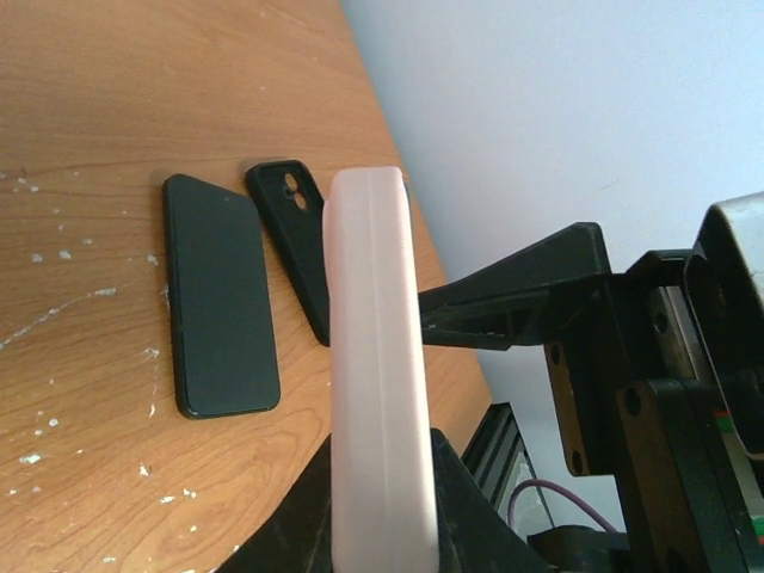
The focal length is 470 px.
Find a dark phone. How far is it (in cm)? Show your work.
Location: (223, 345)
Endpoints: (212, 185), (229, 415)
Size in pixels = √((229 − 212)² + (415 − 185)²) = 231 px
True size ≈ 14.6 cm
Depth = focal length × true size ÷ size in pixels = 470 × 14.6 ÷ 231 = 29.7 cm
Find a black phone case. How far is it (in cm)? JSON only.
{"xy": [293, 226], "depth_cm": 37.0}
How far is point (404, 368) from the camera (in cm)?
6.7
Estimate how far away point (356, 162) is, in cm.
51.5
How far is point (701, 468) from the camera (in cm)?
11.1
